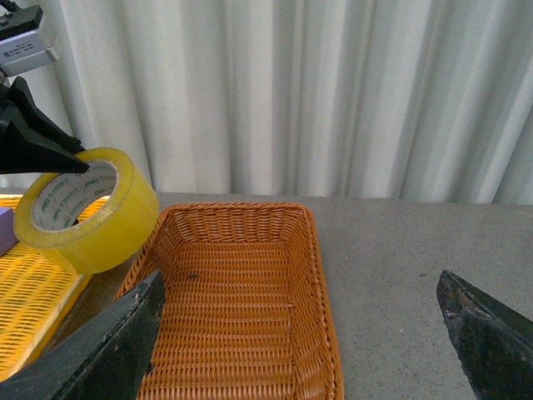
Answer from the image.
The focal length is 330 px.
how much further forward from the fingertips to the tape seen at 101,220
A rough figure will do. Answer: Around 14 cm to go.
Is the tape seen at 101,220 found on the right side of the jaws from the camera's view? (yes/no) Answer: No.
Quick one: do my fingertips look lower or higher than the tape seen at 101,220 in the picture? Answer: In the picture, the fingertips appear lower than the tape seen at 101,220.
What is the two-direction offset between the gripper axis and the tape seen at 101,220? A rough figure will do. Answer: It's 14 cm to the left and 7 cm down.
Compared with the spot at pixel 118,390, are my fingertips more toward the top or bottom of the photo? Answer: The fingertips are nearer the top of the photo than the spot at pixel 118,390.
